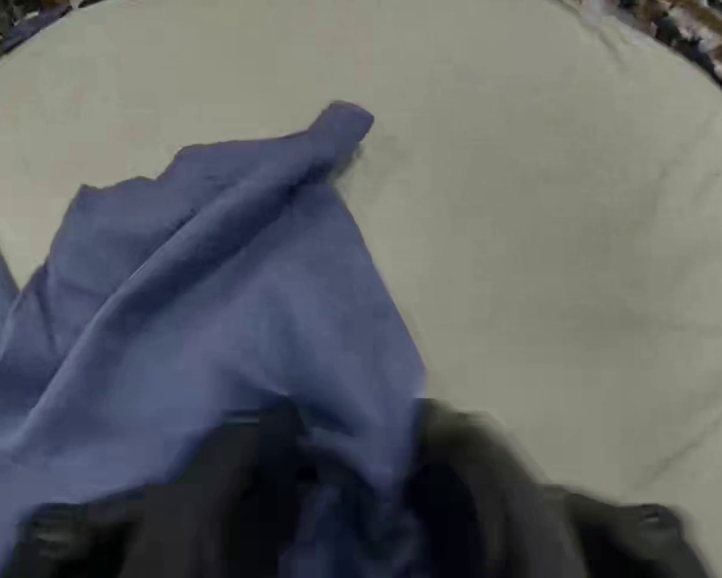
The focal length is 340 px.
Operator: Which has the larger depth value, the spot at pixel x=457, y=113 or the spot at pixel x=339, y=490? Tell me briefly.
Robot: Farther: the spot at pixel x=457, y=113
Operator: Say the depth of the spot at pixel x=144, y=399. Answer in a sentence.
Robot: That's 9.0 centimeters.
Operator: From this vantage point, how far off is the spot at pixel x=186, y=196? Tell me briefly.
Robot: Depth: 11.5 centimeters.
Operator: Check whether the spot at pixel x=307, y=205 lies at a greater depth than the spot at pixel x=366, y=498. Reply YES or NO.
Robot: YES.
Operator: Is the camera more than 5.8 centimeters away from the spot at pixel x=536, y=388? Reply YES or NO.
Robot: YES.
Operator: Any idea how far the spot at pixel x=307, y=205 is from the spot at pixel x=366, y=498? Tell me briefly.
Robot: approx 9.8 centimeters
